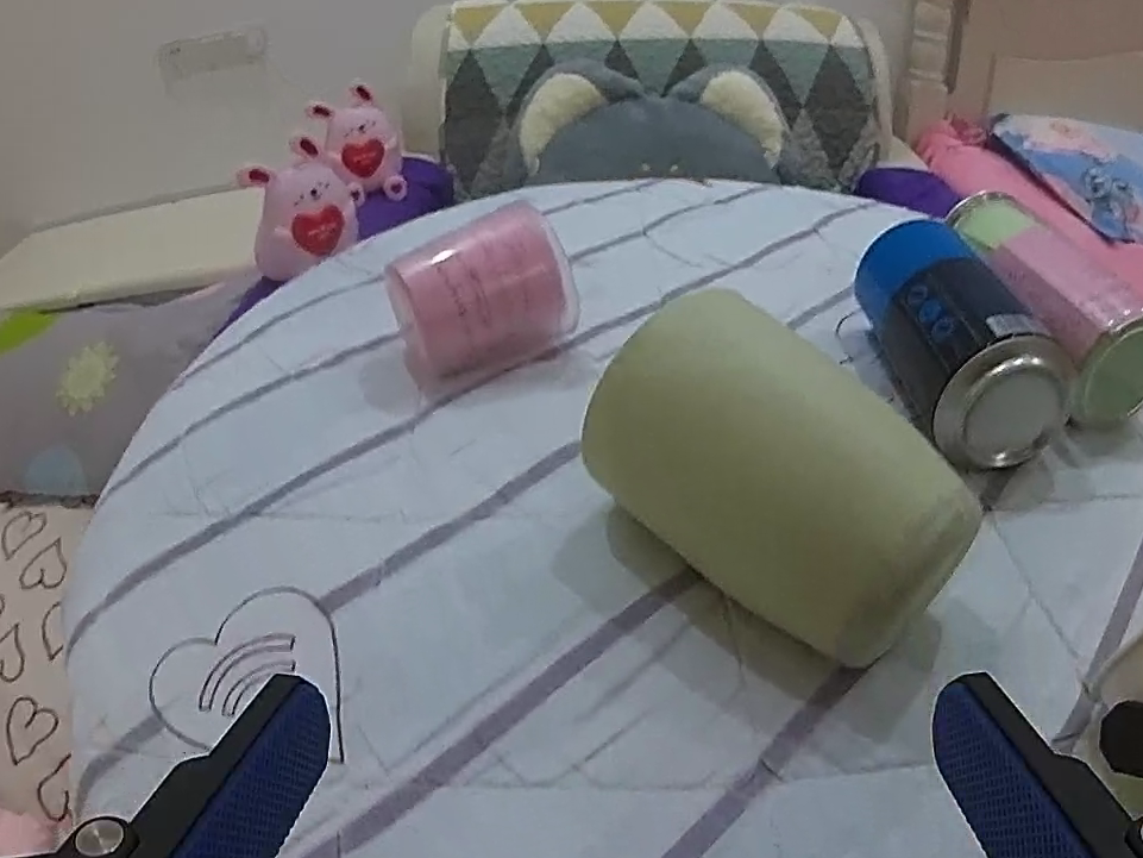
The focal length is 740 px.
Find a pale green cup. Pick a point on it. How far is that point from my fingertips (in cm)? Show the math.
Where the fingertips would meet: pixel (625, 660), depth ≈ 13.1 cm
Pale green cup: pixel (774, 473), depth ≈ 18.3 cm
Forward = object depth − fingertip depth = 18.3 − 13.1 = 5.2 cm
Right of the fingertips ≈ 3.8 cm
Down from the fingertips ≈ -3.4 cm
Distance = √(forward² + right² + down²) = √(5.2² + 3.8² + (-3.4)²) = 7.3 cm
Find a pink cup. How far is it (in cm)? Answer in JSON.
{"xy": [483, 294], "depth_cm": 28.4}
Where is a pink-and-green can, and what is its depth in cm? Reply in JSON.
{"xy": [1084, 318], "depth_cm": 26.3}
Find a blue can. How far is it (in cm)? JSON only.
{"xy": [953, 342], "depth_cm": 24.7}
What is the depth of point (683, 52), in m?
0.942
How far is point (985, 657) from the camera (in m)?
0.199
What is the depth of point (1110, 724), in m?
0.148
